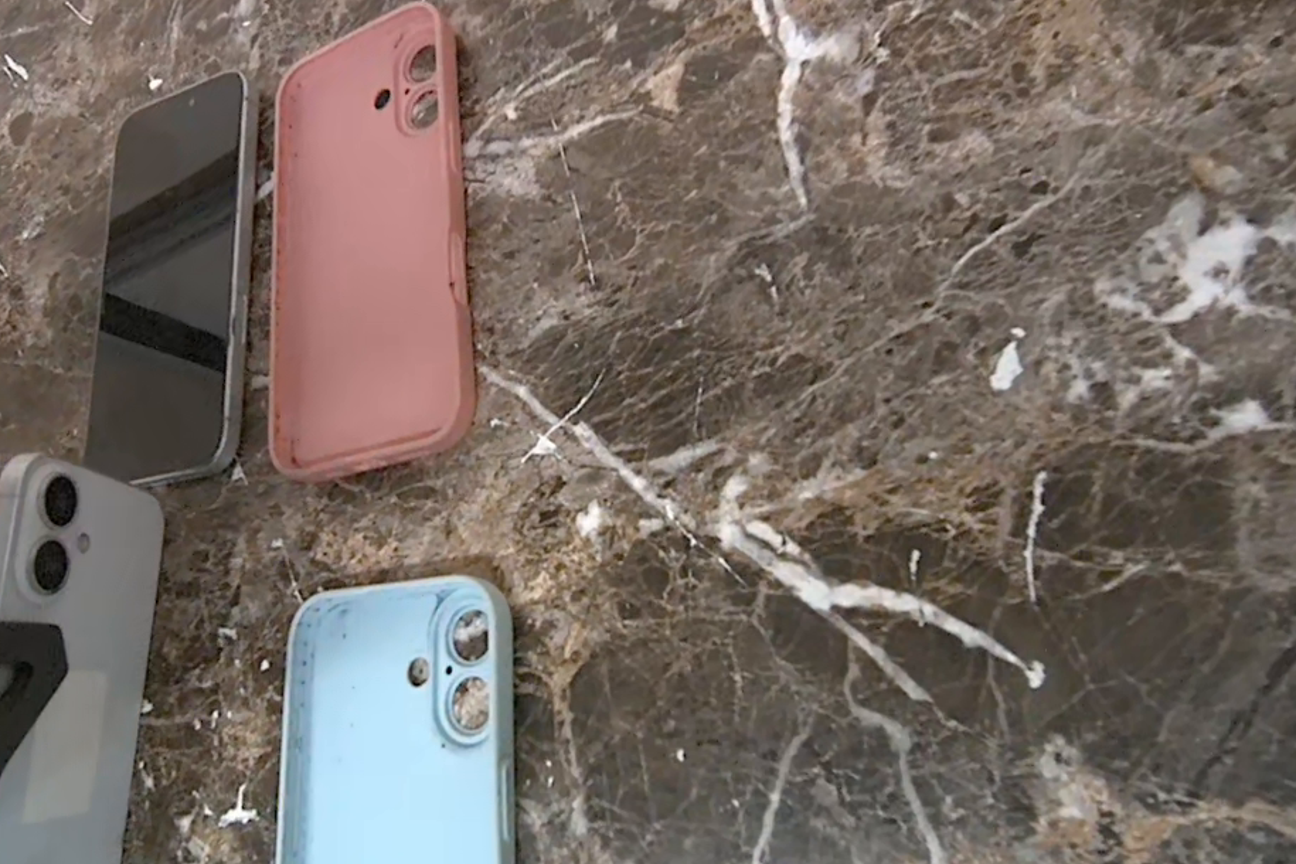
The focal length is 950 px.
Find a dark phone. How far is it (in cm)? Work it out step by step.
Location: (182, 275)
Opposite edges: (158, 484), (198, 83)
Span in pixels = sqrt((198 - 158)^2 + (484 - 83)^2) = 403 px
Real span ≈ 14.8 cm
Distance = focal length * real span / span in pixels = 950 * 14.8 / 403 = 34.9 cm
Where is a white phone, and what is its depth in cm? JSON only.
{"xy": [54, 849], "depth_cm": 28.1}
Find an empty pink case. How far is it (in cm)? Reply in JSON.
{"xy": [373, 261], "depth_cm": 31.9}
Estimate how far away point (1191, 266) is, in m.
0.216
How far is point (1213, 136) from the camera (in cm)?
22.0
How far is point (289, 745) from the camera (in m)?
0.282
